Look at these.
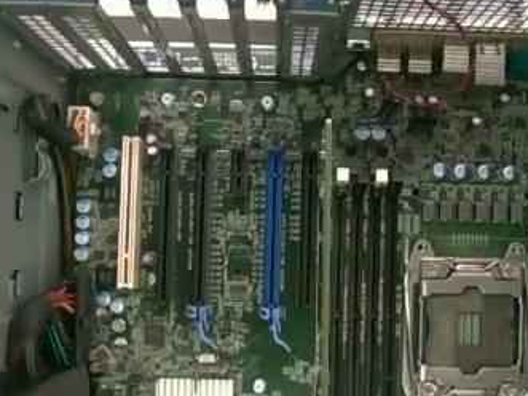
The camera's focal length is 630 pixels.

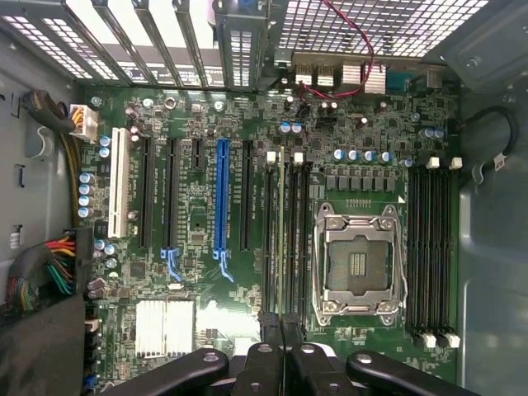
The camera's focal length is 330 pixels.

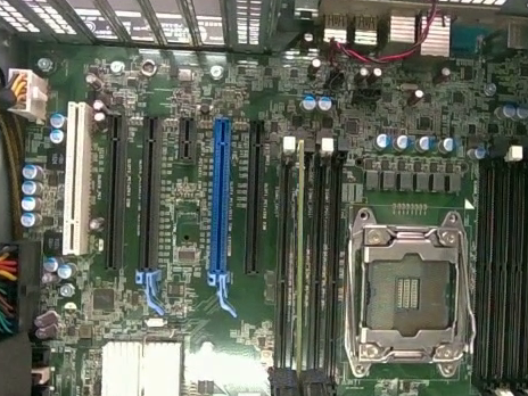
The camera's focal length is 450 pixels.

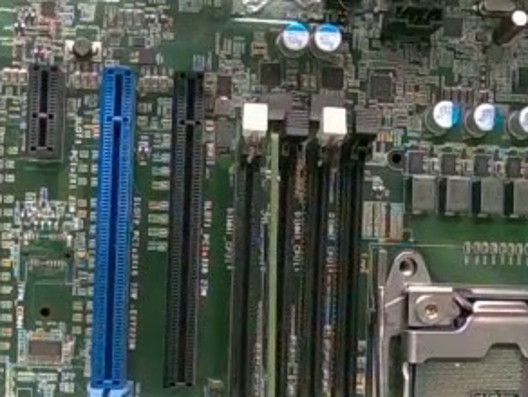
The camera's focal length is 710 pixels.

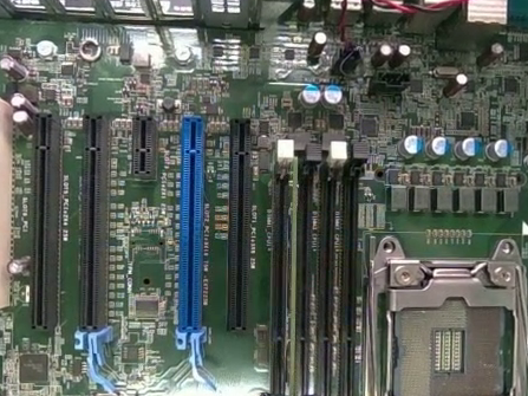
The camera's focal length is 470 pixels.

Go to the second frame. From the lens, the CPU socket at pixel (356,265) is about 27.6 centimeters away.
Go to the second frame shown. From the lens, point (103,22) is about 17.9 centimeters away.
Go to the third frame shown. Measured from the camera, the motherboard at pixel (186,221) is 27.1 centimeters away.
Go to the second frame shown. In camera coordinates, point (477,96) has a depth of 26.4 centimeters.
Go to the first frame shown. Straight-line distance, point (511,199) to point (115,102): 24.2 centimeters.
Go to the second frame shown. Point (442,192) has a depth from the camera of 28.2 centimeters.
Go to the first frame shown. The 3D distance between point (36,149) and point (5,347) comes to 10.1 centimeters.
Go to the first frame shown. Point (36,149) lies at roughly 33.1 centimeters from the camera.
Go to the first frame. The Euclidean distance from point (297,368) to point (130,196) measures 13.8 centimeters.
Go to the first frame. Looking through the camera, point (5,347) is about 30.0 centimeters away.
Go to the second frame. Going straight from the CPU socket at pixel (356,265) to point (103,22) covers 24.8 centimeters.
